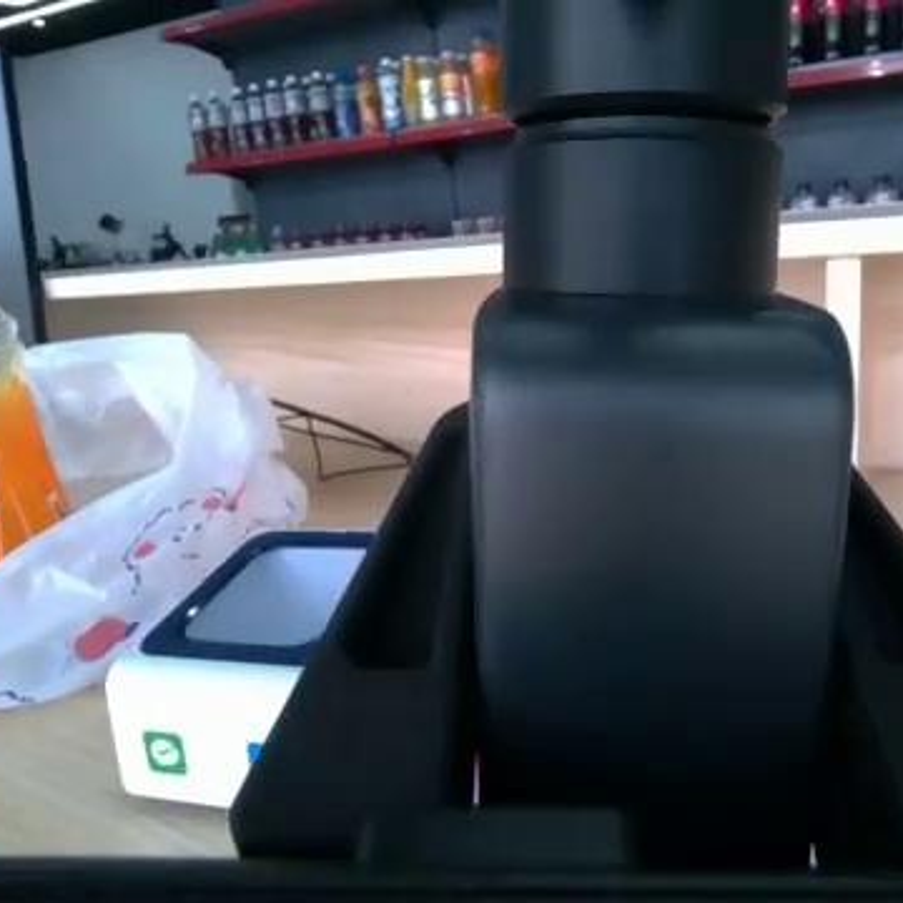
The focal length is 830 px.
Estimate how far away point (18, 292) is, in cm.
73.0
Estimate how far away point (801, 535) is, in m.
0.074
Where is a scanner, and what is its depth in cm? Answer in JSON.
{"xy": [242, 678], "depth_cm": 28.6}
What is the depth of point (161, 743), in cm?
29.6
